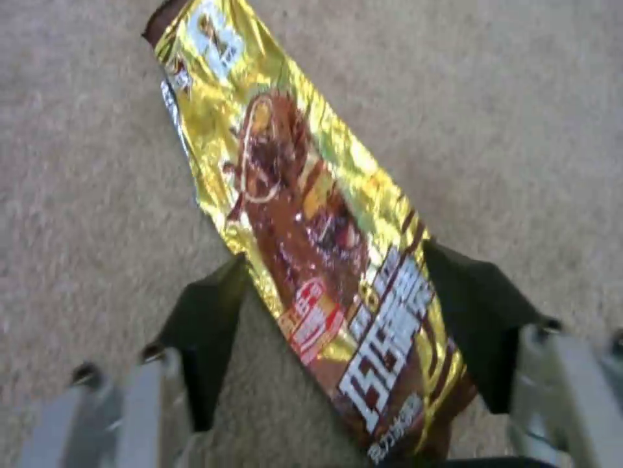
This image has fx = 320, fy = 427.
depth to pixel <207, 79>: 14.5 cm.
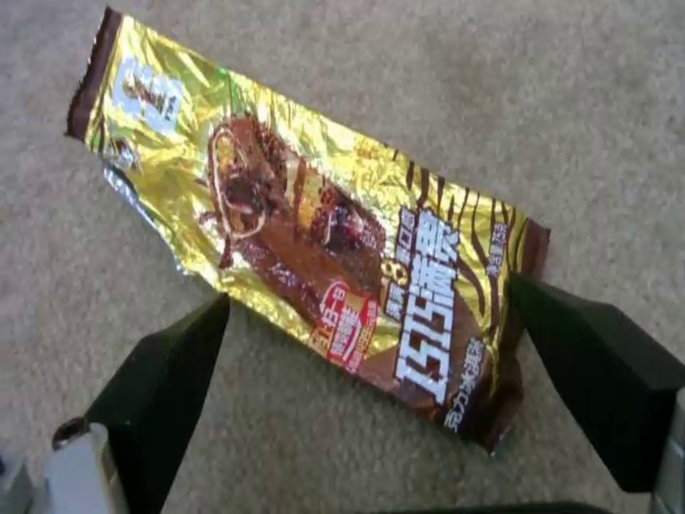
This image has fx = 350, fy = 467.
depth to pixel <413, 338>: 12.0 cm.
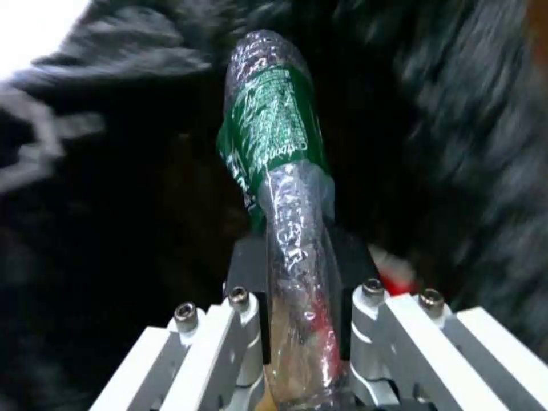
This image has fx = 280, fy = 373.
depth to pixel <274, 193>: 12.7 cm.
